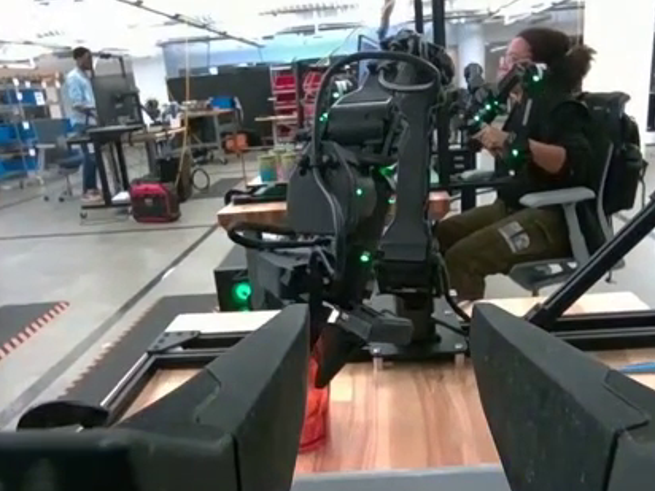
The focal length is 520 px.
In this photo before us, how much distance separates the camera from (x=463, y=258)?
194.3 cm

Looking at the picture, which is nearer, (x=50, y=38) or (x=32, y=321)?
(x=32, y=321)

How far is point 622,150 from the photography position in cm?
192.2

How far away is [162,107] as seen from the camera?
17.995ft

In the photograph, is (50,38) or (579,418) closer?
(579,418)

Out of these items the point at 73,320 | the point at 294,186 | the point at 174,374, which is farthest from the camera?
the point at 73,320

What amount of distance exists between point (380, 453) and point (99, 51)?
5.726 meters

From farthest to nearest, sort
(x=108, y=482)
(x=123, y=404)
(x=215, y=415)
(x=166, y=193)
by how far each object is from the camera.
(x=166, y=193) → (x=123, y=404) → (x=215, y=415) → (x=108, y=482)

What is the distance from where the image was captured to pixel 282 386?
0.255 ft

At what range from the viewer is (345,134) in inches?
19.22

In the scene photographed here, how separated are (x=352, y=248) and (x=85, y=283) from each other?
3.670 metres

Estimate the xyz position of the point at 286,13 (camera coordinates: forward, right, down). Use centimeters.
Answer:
(518.3, -40.7, -234.6)

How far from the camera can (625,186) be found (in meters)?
1.942

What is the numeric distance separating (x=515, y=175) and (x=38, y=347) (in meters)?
2.535

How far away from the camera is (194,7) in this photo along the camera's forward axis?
17.046 ft

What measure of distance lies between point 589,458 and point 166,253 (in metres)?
4.359

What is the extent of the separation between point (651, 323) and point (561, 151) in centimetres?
126.5

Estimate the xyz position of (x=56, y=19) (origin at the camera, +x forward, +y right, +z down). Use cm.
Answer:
(512.1, -266.7, -222.5)

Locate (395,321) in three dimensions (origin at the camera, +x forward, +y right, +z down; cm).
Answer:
(45.3, 6.0, 6.7)

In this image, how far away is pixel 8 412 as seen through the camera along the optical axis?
86.94 inches

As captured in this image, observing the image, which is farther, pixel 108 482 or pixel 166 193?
pixel 166 193

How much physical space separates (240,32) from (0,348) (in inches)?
148.14

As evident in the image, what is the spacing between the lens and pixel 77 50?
515.7cm
